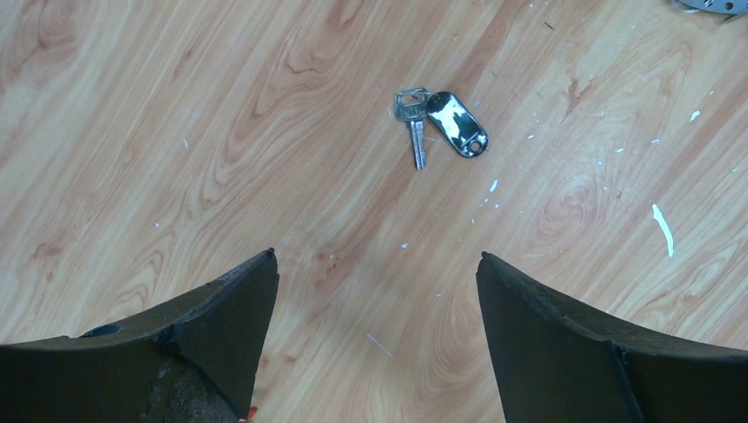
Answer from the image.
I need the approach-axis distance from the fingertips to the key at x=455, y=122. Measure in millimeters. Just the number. 120
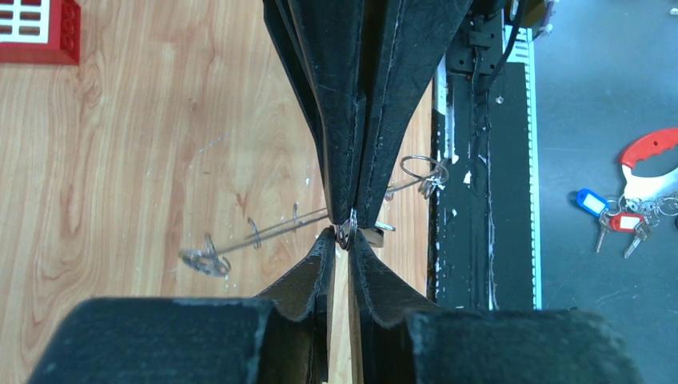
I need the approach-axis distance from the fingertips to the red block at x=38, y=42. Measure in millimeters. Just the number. 223
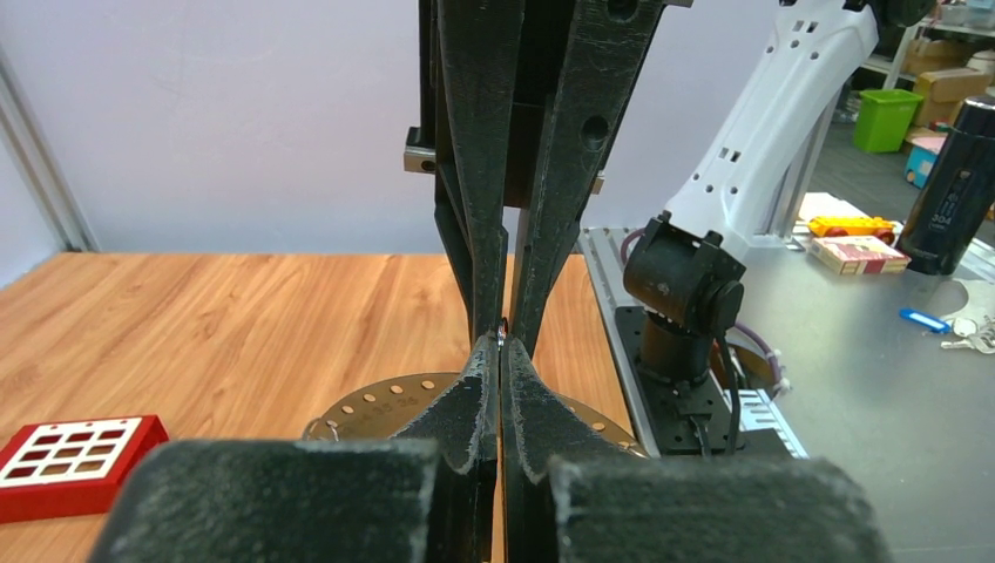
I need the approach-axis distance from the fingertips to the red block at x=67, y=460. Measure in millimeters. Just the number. 46
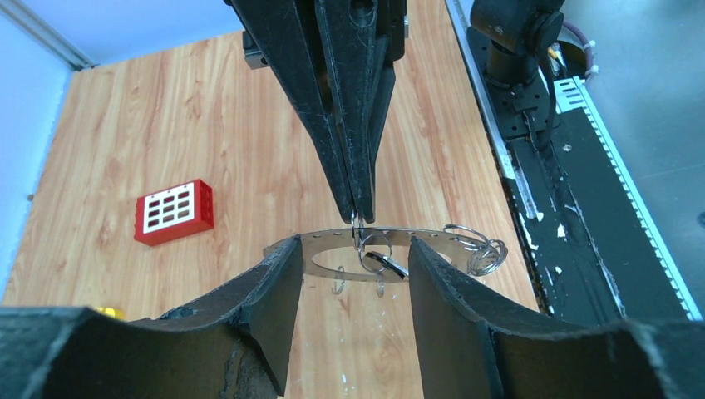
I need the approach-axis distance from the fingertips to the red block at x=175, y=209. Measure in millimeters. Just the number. 208
